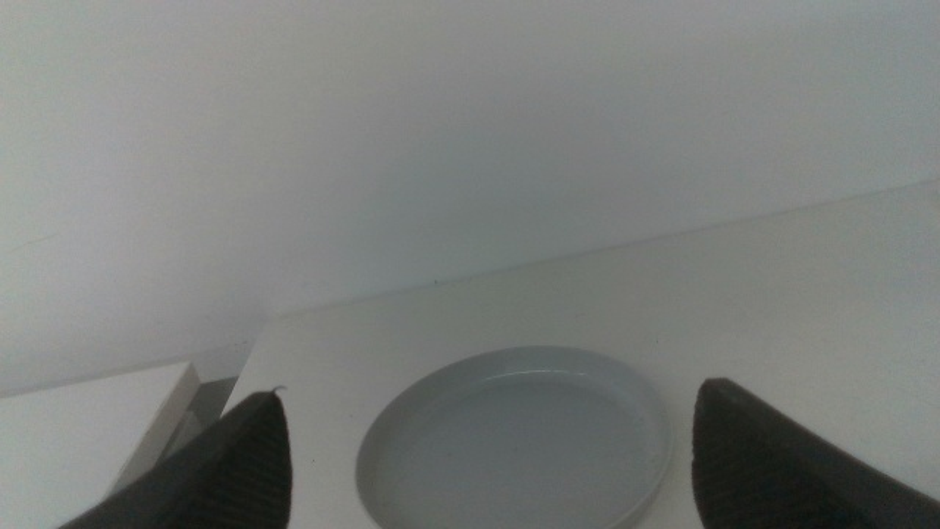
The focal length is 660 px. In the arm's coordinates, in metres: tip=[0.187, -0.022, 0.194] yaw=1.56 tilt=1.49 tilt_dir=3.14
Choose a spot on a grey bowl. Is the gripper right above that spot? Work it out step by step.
Grey bowl: at (513, 440)
Where the gripper would land: below the image
Error right in the image ≈ -0.007 m
Error up in the image ≈ 0.236 m
Image right, in the arm's axes = (cos(yaw), sin(yaw)) = (cos(1.56), sin(1.56)) = (0.011, 1.000)
Image up, in the arm's axes = (-sin(yaw), cos(yaw)) = (-1.000, 0.011)
Move = error right * image right + error up * image up = -0.007 * (0.011, 1.000) + 0.236 * (-1.000, 0.011) = (-0.236, -0.004) m
Goal = tip + move = (0.187, -0.022) + (-0.236, -0.004) = (-0.049, -0.026) m
Distance to move = sqrt((-0.236)^2 + (-0.004)^2) = 0.236 m
Lined up (within 0.02 m)? 0.236 >= 0.02, so no
